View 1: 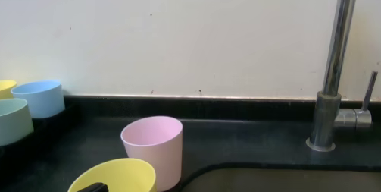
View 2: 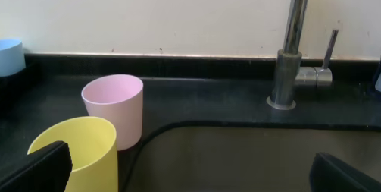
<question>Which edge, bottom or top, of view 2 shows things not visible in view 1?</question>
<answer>bottom</answer>
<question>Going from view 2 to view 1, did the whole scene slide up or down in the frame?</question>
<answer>down</answer>
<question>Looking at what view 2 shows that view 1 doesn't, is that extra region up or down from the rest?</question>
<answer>down</answer>
